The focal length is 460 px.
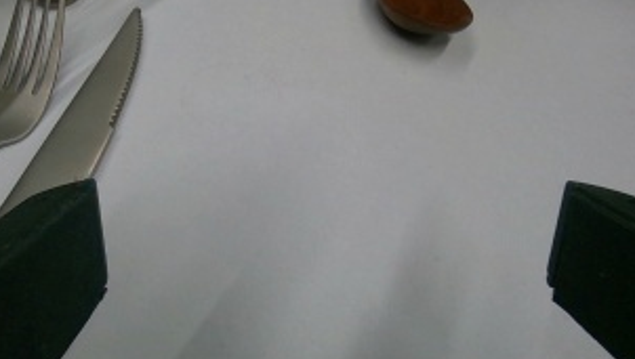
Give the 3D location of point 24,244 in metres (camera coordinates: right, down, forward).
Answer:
(-0.042, 0.009, 0.063)

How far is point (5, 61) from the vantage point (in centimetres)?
16.8

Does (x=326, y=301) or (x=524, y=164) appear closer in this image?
(x=326, y=301)

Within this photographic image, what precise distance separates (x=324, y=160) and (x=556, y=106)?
0.111m

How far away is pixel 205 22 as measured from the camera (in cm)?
20.8

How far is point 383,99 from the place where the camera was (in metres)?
0.193

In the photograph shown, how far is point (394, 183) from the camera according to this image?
16.8cm

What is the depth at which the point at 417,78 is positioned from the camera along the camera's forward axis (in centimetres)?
20.4

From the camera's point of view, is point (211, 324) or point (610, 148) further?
point (610, 148)

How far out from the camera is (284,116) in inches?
7.08

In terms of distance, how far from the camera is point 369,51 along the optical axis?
211mm

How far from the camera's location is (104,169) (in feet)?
0.502

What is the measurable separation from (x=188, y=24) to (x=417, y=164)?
0.121 meters

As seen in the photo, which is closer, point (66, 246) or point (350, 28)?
point (66, 246)

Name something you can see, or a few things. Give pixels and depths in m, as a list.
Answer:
- steel knife (93, 112): 0.164 m
- steel fork (13, 72): 0.170 m
- spoon (419, 1): 0.213 m

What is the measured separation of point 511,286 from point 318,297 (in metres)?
0.063

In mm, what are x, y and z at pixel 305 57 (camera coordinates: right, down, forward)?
(-5, -54, 202)

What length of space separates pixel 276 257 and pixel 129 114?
81 millimetres
